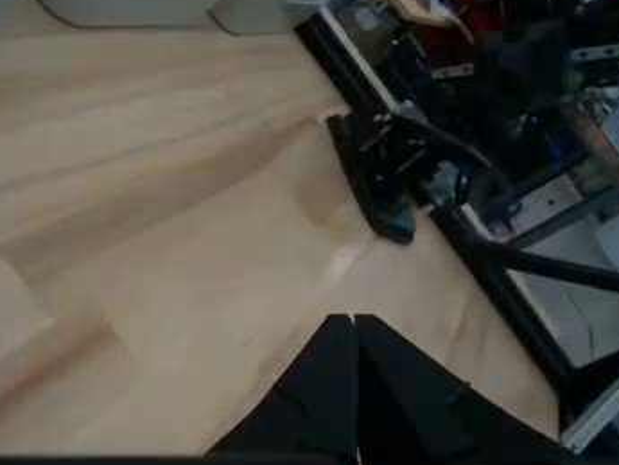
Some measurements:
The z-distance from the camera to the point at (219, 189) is 43.2 centimeters.
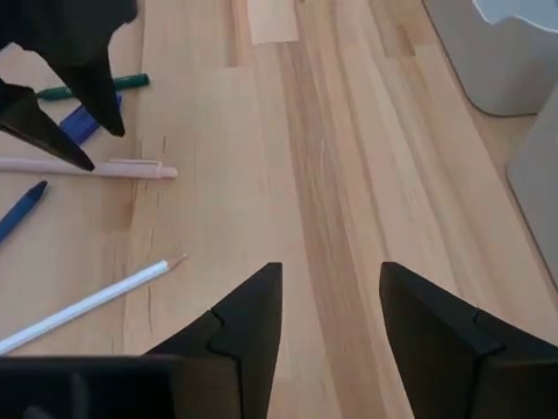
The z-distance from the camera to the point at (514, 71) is 24.2 centimeters.
